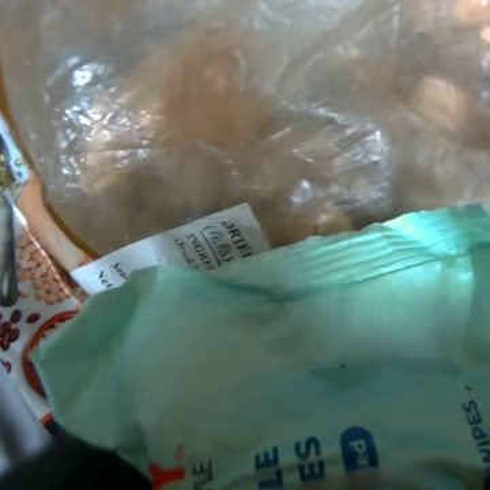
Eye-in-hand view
Measured in the wrist cam image, the teal packet's vertical distance from the end effector's aim line is 25 millimeters up.
Seen from the camera, the teal packet lies at a depth of 69 millimeters.
The off-center distance of the teal packet from the gripper centerline is 3 millimeters to the right.
